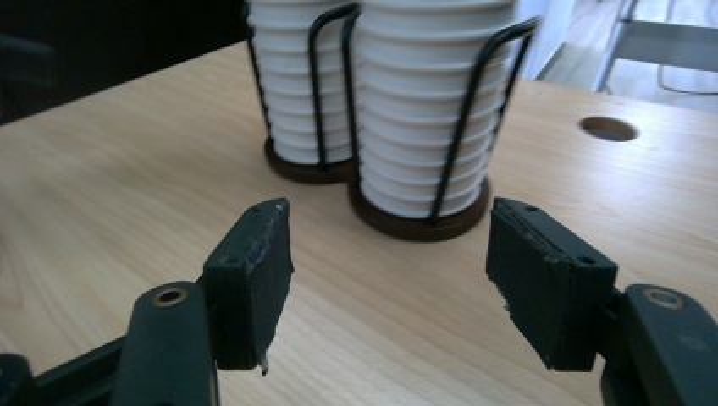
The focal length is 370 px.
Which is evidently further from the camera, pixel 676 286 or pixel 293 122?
pixel 293 122

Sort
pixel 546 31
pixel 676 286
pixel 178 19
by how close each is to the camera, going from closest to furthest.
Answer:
pixel 676 286 → pixel 178 19 → pixel 546 31

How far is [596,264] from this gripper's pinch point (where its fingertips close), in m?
0.057

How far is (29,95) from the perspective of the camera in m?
0.968

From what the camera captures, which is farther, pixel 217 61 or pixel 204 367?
pixel 217 61

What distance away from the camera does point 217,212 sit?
284 millimetres

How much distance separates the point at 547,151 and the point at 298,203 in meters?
0.224

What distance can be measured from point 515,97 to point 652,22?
1.415 metres

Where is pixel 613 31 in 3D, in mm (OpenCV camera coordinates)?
(989, -663, 1413)

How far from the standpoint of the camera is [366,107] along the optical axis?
0.225 m

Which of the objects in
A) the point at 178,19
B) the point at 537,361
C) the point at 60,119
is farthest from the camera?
the point at 178,19

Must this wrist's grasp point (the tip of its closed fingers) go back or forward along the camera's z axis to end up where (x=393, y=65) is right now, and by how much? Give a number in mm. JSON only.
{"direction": "forward", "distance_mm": 76}

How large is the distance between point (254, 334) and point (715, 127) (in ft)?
1.512

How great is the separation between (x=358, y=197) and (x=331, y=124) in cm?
6.0

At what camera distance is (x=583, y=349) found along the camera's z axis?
7.2 cm

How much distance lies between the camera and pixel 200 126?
1.285ft

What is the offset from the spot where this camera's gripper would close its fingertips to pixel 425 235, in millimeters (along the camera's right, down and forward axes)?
(36, 16, 134)

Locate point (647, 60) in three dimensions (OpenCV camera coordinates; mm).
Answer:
(1131, -557, 1427)

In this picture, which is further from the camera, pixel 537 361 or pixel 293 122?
pixel 293 122

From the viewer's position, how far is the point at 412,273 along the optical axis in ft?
0.757

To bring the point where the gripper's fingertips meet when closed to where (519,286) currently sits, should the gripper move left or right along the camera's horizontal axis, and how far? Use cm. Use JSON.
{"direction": "right", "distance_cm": 2.8}

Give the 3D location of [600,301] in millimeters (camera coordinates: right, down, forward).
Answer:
(46, 19, 69)

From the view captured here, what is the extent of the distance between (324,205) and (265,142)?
11.7cm

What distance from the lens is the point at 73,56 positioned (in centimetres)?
100.1

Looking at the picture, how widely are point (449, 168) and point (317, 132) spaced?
0.108 metres

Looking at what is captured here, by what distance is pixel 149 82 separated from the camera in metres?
0.494

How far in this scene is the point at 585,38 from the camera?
7.525ft
